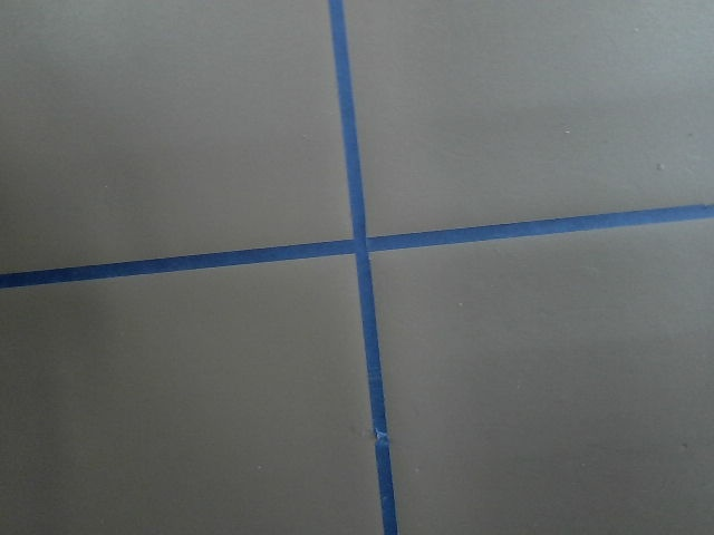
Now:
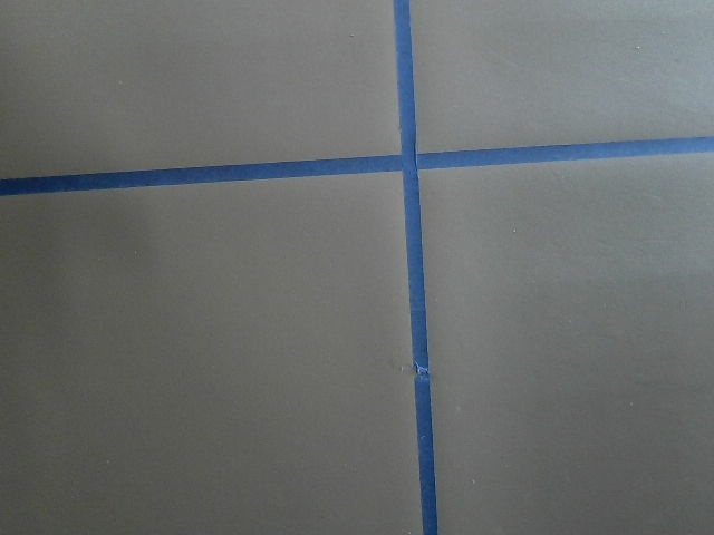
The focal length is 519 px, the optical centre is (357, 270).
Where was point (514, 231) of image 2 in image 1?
[461, 304]
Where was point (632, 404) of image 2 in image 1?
[583, 464]
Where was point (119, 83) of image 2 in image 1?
[106, 187]
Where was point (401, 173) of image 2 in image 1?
[353, 255]
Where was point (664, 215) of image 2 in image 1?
[602, 285]
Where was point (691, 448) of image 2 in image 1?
[644, 506]
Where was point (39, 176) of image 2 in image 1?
[39, 270]
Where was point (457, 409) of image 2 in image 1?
[416, 471]
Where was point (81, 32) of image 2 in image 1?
[73, 146]
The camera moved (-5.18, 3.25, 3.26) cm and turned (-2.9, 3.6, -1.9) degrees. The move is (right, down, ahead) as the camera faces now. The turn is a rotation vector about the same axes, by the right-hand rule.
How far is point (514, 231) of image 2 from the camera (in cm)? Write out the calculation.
Same point in image 1: (461, 304)
Lens distortion: small
Corrected for the turn = (461, 304) rotated by (2.9, -3.6, 1.9) degrees = (427, 280)
Shift in x = 427 - 514 = -87 px
Pixels from centre = 427 - 357 = 70 px
Depth = (focal length · move right - pixels from centre · move ahead) / shift = (519 · (-5.18) - 70 · 3.26) / (-87) = (-2688.42 - 228.2) / (-87) = -2916.62 / (-87) = 33.5 cm
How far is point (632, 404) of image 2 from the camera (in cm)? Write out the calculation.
Same point in image 1: (583, 464)
Lens distortion: small
Corrected for the turn = (583, 464) rotated by (2.9, -3.6, 1.9) degrees = (536, 437)
Shift in x = 536 - 632 = -96 px
Pixels from centre = 536 - 357 = 179 px
Depth = (focal length · move right - pixels from centre · move ahead) / shift = (519 · (-5.18) - 179 · 3.26) / (-96) = (-2688.42 - 583.54) / (-96) = -3271.96 / (-96) = 34.1 cm
